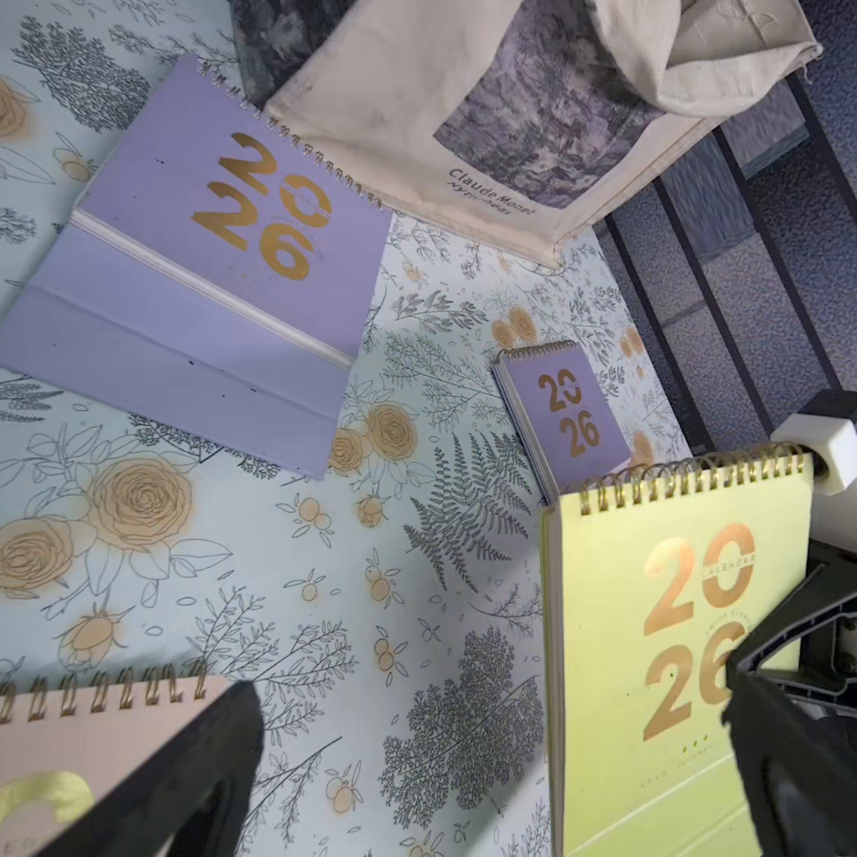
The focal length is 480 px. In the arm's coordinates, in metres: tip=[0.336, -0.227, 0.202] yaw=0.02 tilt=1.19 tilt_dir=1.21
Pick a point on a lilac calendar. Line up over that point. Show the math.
Lilac calendar: at (545, 376)
Where the gripper would land: (206, 732)
Offset right in the picture ≈ 0.216 m
Offset up in the picture ≈ 0.284 m
Picture right, in the arm's axes = (cos(yaw), sin(yaw)) = (cos(0.02), sin(0.02)) = (1.000, 0.020)
Picture up, in the arm's axes = (-sin(yaw), cos(yaw)) = (-0.020, 1.000)
Move = offset right * picture right + offset up * picture up = 0.216 * (1.000, 0.020) + 0.284 * (-0.020, 1.000) = (0.210, 0.288) m
New position = tip + move = (0.336, -0.227) + (0.210, 0.288) = (0.546, 0.061) m
Distance to move = sqrt(0.210^2 + 0.288^2) = 0.356 m
Lined up before the move (within 0.02 m)? 0.356 >= 0.02, so no
